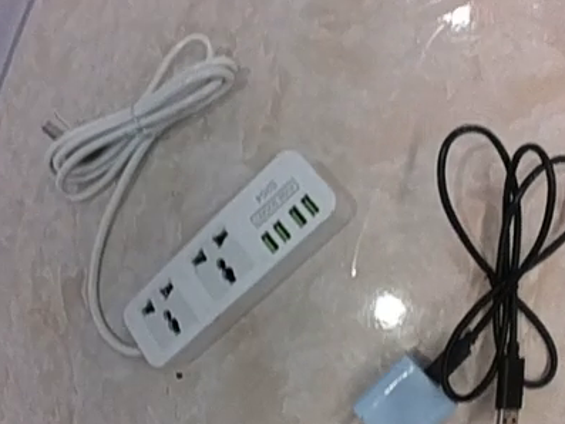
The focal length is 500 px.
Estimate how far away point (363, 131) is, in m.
0.30
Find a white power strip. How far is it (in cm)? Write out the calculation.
Position in the image: (288, 212)
Endpoints: (201, 230), (264, 295)
Size in pixels = √((264 - 201)² + (295 - 230)²) = 91 px
Real size ≈ 5.5 cm
Depth = focal length × real size / size in pixels = 500 × 5.5 / 91 = 30.2 cm
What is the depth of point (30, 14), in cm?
45.6
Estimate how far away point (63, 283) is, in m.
0.39
